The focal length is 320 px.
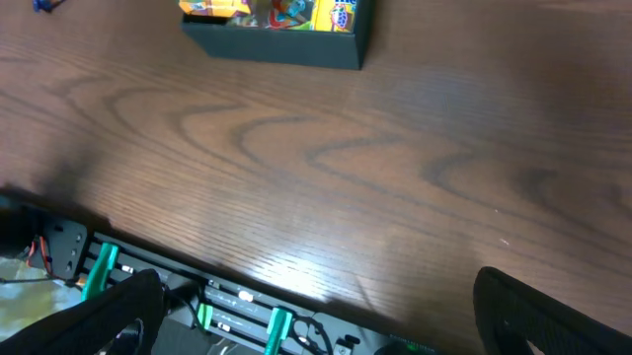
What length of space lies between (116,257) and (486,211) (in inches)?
17.01

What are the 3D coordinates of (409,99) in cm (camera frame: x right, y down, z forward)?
(11.0, -8.9, 36.7)

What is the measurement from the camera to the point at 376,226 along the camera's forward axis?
13.96 inches

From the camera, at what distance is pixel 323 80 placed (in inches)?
15.43

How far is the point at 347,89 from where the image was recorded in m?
0.384

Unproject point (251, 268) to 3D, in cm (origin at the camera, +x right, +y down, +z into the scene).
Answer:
(-7.3, 10.9, 37.7)

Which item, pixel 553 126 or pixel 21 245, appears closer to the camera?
pixel 553 126

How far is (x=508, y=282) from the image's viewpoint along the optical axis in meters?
0.080

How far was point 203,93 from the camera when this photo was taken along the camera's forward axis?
0.424 meters

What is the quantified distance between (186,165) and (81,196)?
165 mm

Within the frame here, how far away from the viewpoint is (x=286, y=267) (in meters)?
0.368

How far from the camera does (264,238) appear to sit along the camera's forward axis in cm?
37.9

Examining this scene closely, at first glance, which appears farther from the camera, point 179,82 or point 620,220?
point 179,82

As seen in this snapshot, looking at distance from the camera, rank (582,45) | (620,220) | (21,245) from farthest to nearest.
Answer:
(21,245)
(582,45)
(620,220)

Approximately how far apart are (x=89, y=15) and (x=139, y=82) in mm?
156

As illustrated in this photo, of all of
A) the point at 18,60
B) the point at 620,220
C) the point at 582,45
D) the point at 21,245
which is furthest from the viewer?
the point at 18,60

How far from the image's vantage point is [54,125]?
46.9 cm

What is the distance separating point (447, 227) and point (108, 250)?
400 mm

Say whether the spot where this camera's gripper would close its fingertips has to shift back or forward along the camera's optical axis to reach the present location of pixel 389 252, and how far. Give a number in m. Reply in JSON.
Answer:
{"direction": "forward", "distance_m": 0.253}

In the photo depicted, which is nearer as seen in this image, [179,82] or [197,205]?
[197,205]

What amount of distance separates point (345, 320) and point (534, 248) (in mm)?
205

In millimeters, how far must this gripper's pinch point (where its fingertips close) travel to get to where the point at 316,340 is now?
270

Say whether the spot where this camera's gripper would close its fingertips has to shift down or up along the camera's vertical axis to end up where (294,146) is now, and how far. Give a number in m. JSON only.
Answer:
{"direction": "up", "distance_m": 0.071}

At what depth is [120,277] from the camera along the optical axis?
0.391 m

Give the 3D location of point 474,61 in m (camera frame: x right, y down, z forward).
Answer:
(0.182, -0.129, 0.358)

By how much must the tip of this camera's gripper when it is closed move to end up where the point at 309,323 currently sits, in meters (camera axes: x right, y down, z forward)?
(-0.003, 0.120, 0.239)

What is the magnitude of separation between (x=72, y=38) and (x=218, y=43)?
0.922 ft
